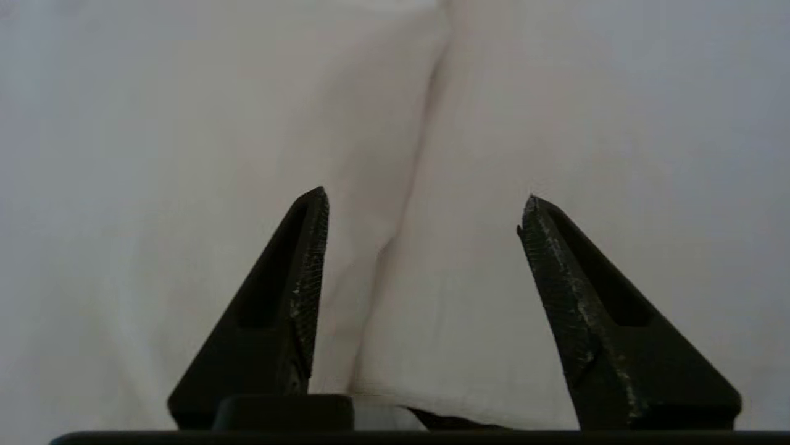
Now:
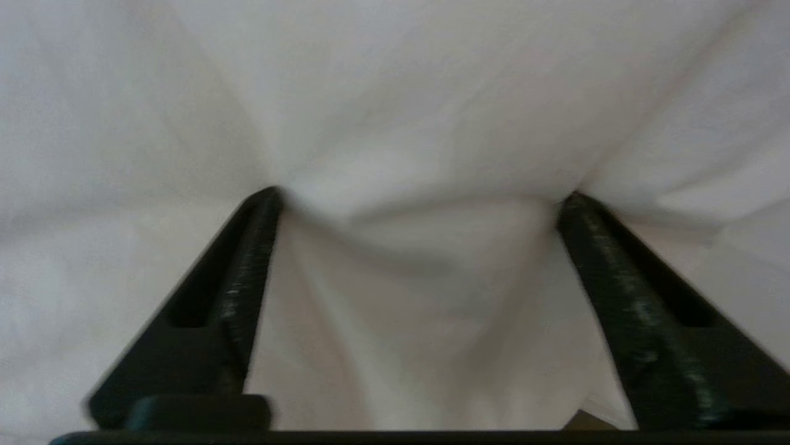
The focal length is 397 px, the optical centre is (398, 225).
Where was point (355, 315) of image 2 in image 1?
hidden
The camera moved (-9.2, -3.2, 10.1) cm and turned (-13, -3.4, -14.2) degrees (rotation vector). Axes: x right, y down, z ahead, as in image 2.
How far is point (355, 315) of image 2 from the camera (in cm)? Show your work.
Same point in image 1: hidden, so can't triangulate
Estimated depth ≈ 14.3 cm
